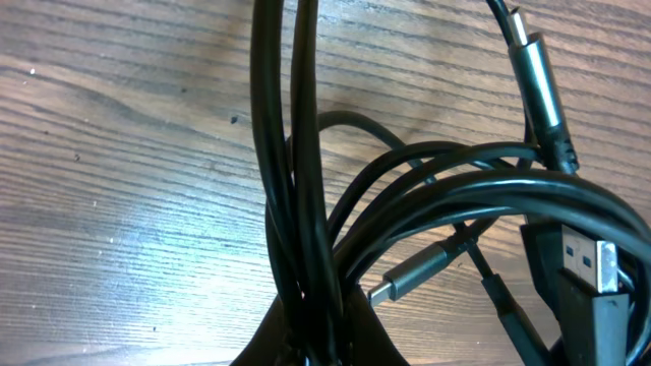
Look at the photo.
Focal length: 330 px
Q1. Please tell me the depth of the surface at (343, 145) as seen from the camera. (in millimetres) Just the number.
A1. 182

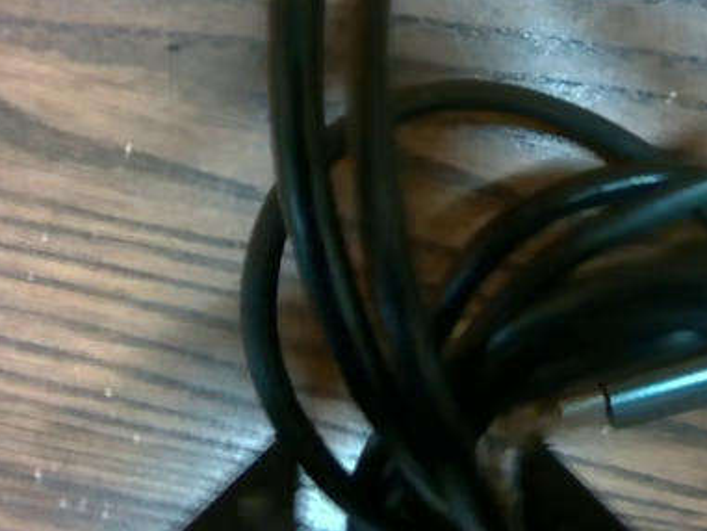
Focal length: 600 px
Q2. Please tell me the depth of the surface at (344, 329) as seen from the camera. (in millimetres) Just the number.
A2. 84

